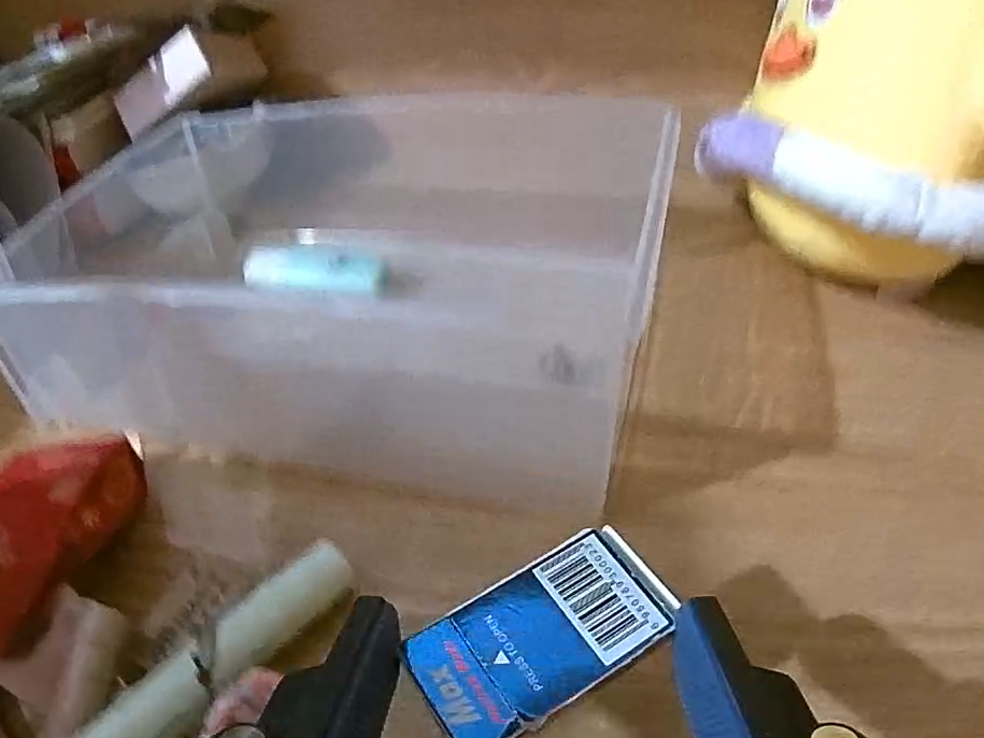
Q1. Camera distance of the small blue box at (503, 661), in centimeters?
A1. 11.8 cm

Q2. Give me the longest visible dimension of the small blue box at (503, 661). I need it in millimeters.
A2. 49 mm

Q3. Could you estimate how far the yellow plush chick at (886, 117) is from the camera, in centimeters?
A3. 19.5 cm

